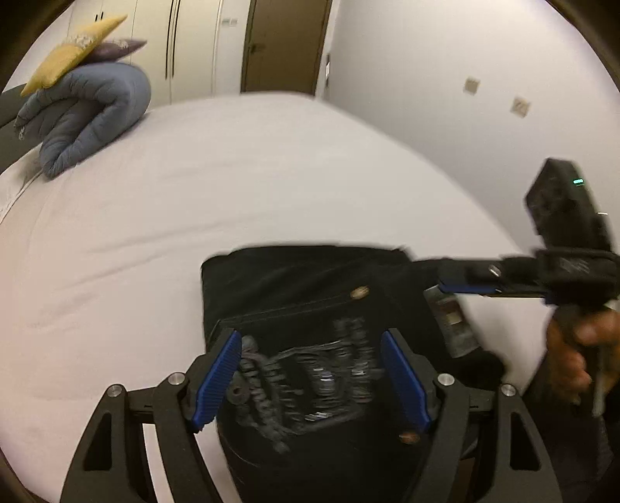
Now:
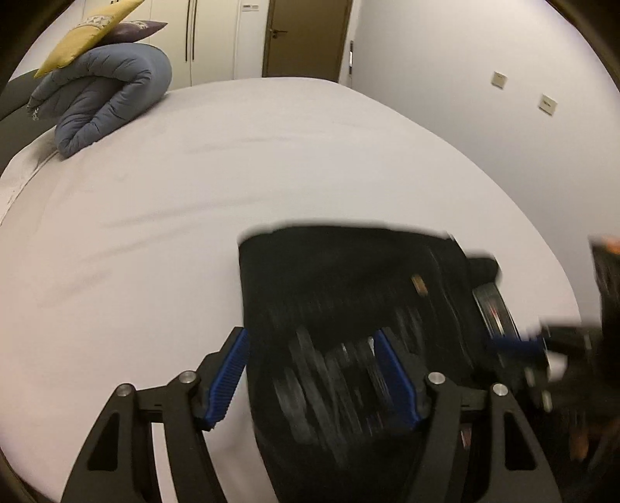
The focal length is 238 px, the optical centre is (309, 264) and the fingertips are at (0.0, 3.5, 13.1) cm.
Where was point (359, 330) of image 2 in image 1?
[306, 340]
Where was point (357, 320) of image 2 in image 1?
[304, 331]
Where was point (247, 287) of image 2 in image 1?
[207, 304]
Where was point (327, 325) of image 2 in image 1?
[275, 336]
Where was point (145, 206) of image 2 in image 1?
[124, 232]
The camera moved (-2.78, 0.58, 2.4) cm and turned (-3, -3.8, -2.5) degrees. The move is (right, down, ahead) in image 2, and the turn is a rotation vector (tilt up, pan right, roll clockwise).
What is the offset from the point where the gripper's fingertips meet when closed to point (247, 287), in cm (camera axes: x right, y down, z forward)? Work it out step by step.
In image 1: (207, 304)
Lens distortion: too large to triangulate
Estimated depth ≈ 15.7 cm
Right of the camera = (x - centre x) · depth / focal length = (247 - 309) · 15.7 / 238 = -4.1 cm
Down from the camera = (y - centre y) · depth / focal length = (287 - 264) · 15.7 / 238 = 1.5 cm
Offset = (right, down, depth) - fingertips = (-4.1, 1.5, 15.7) - (0.0, 3.5, 13.1) = (-4.1, -2.0, 2.6) cm
Would closing now pinch that exact spot? no
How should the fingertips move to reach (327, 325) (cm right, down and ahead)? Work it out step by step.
In image 1: (275, 336)
Lens distortion: too large to triangulate
Estimated depth ≈ 14.1 cm
Right of the camera ≈ 1.0 cm
Down from the camera ≈ 3.8 cm
Offset = (right, down, depth) - fingertips = (1.0, 3.8, 14.1) - (0.0, 3.5, 13.1) = (1.0, 0.3, 1.0) cm
Would closing now pinch that exact spot? maybe
